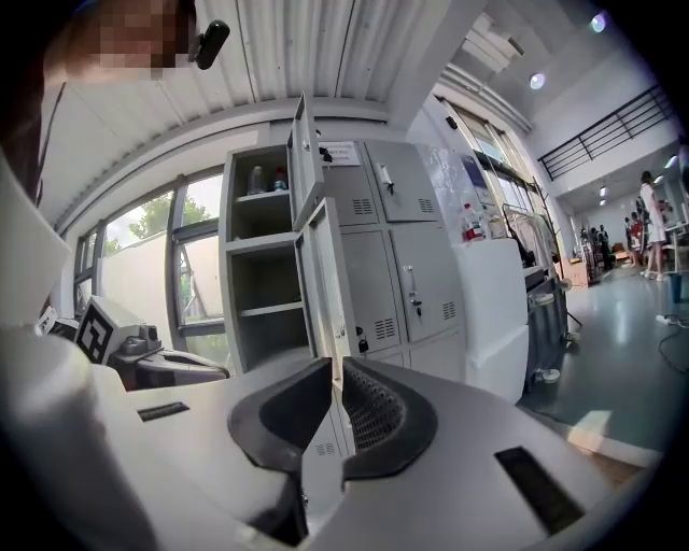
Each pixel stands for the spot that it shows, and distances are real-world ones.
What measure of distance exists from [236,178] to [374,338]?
85.3 cm

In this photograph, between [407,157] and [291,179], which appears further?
[407,157]

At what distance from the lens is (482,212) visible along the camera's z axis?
2.309 feet

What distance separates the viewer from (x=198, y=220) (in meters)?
1.164

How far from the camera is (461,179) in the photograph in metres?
0.801

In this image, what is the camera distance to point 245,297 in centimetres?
60.0

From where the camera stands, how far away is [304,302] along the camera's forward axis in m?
0.507

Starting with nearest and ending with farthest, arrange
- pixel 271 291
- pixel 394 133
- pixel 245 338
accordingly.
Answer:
1. pixel 245 338
2. pixel 271 291
3. pixel 394 133

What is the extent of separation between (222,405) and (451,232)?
0.956 metres

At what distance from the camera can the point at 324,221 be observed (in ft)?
1.143

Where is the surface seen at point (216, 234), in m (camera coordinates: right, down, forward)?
(-1.088, -0.372, 1.185)

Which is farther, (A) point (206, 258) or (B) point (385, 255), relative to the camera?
(A) point (206, 258)

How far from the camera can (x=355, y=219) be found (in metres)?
0.569

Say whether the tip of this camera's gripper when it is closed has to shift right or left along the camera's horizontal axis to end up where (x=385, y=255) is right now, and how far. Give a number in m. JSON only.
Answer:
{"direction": "right", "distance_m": 0.164}

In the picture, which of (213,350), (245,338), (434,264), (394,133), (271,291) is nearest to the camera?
(245,338)

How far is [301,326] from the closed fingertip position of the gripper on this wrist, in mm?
779

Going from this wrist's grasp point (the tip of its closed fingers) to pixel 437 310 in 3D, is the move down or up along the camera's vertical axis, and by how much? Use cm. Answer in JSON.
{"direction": "down", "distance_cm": 7.8}

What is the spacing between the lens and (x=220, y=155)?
1090mm

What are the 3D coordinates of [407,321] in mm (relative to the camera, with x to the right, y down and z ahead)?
(235, 160, 550)

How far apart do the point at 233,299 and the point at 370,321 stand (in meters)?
0.475

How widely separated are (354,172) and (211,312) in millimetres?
1480

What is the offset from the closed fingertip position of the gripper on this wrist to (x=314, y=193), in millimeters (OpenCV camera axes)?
(-56, -246, 240)

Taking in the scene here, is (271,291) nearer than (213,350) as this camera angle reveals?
Yes

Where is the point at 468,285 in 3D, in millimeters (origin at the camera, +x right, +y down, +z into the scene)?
(555, 39, 606)

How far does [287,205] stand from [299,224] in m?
0.257

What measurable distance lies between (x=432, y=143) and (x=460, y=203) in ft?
3.915

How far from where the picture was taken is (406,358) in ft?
1.769
